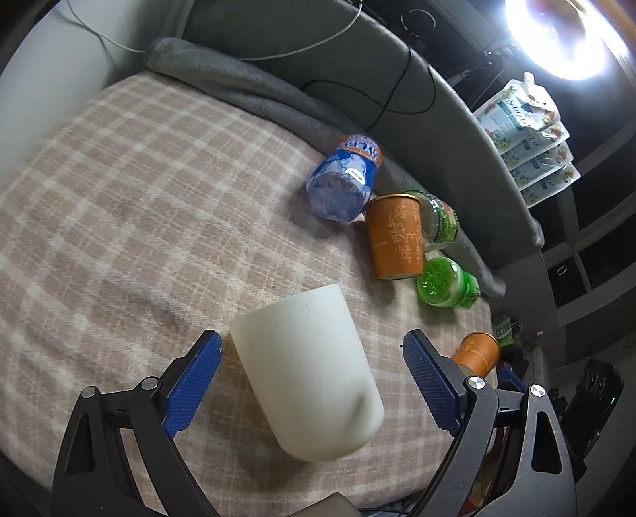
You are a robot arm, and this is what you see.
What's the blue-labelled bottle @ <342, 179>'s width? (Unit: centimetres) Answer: 5.9 centimetres
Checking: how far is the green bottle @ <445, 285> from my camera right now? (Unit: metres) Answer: 0.280 metres
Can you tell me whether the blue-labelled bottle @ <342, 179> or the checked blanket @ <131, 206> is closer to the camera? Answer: the checked blanket
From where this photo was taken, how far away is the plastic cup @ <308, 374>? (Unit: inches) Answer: 4.3 inches
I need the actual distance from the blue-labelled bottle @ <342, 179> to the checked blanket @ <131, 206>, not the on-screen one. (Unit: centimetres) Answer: 18.5 centimetres
